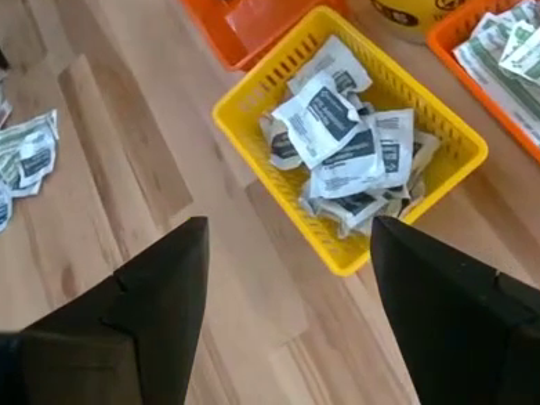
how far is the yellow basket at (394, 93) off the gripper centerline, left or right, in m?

Estimate: 0.085 m right.

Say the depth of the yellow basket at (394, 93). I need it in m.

Close to 0.304 m.

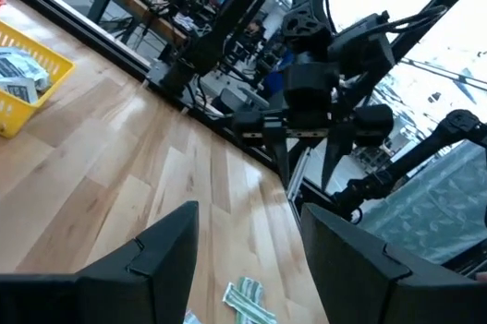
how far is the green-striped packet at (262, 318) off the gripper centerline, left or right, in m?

Estimate: 0.035 m right.

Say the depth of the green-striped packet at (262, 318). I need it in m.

Close to 0.354 m.

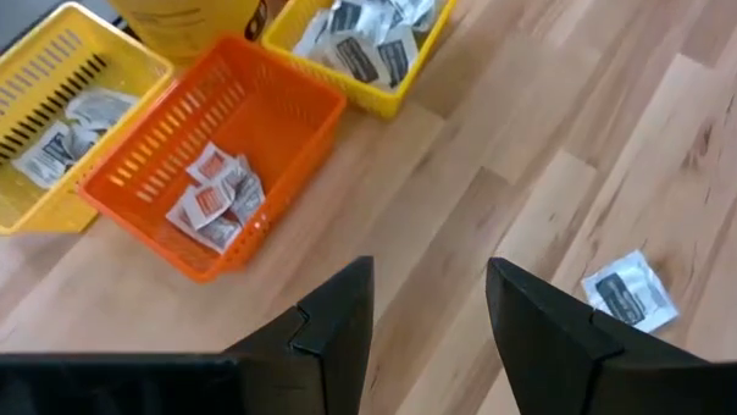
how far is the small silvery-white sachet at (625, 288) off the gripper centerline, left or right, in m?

Estimate: 0.158 m right.

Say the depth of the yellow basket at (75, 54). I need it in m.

Close to 0.314 m.

